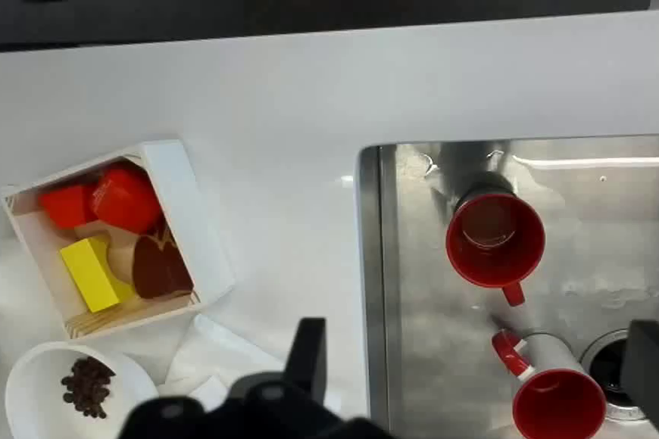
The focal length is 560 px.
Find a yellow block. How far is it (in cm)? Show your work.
Position in the image: (104, 290)
Edges: (80, 241), (114, 304)
Span in the image = √((114 − 80)² + (304 − 241)²) = 72 px
Actual span ≈ 5.9 cm
Distance = focal length × actual span / span in the image = 560 × 5.9 / 72 = 45.9 cm
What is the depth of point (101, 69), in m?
0.46
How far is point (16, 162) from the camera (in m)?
0.49
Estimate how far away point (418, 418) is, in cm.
65.6
